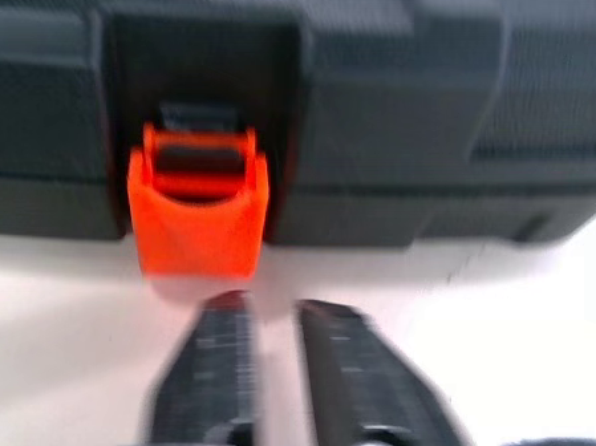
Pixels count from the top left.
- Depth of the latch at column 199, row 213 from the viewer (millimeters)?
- 100 mm
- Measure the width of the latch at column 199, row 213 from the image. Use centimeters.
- 2.7 cm
